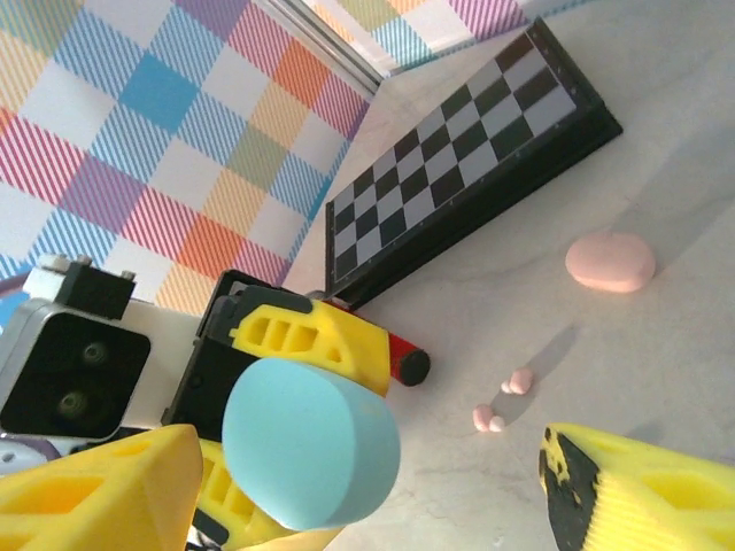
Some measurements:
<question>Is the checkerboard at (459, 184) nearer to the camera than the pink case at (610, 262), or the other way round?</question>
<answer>The pink case, I think.</answer>
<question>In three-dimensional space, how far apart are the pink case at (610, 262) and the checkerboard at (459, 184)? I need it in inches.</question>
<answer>Looks like 7in.</answer>
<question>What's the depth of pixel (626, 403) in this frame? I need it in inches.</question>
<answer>Depth: 12in.</answer>
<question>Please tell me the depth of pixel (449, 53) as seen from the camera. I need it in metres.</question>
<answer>Maybe 0.71m.</answer>
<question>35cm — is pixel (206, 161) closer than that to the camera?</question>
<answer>No</answer>
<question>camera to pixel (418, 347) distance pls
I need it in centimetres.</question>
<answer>47cm or so.</answer>
